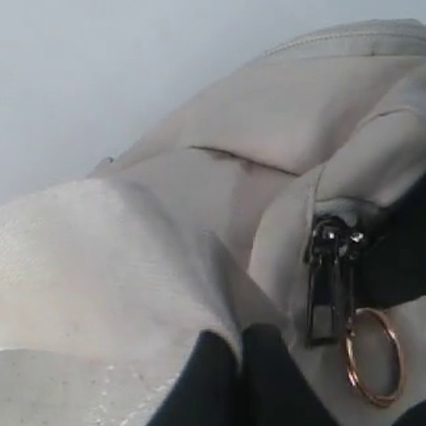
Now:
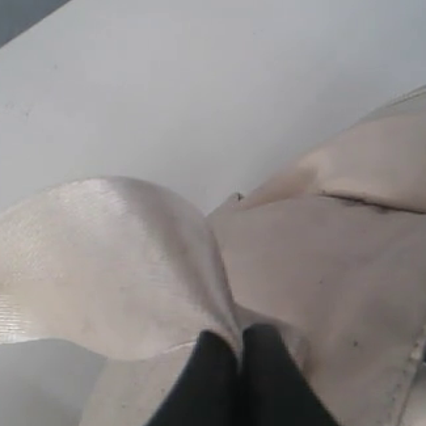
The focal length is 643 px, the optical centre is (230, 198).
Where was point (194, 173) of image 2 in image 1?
[76, 142]
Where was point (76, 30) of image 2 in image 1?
out of view
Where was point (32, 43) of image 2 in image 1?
out of view
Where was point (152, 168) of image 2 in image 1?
[30, 137]
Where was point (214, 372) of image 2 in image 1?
on the gripper
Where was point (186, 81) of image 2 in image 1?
[65, 46]
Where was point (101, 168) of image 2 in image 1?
out of view
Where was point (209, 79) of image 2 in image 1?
[89, 43]
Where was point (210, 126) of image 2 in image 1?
[92, 92]
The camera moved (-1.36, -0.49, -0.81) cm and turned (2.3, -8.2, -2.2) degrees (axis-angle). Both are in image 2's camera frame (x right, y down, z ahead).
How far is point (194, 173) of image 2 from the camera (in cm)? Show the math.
In image 1: (76, 142)
Lens distortion: small
Without the rotation = (76, 142) rotated by (-2.3, 8.2, 2.2) degrees = (173, 165)
Parallax in x = 173 − 194 = -21 px
Pixels from centre = 173 − 230 = -57 px
Depth = (focal length × move right − pixels from centre × move ahead) / parallax = (643 × (-1.36) − (-57) × (-0.81)) / (-21) = (-874.48 − 46.17) / (-21) = -920.65 / (-21) = 43.8 cm
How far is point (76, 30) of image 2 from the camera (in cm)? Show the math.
In image 1: out of view, so can't triangulate
Depth by eye ≈ 49.7 cm
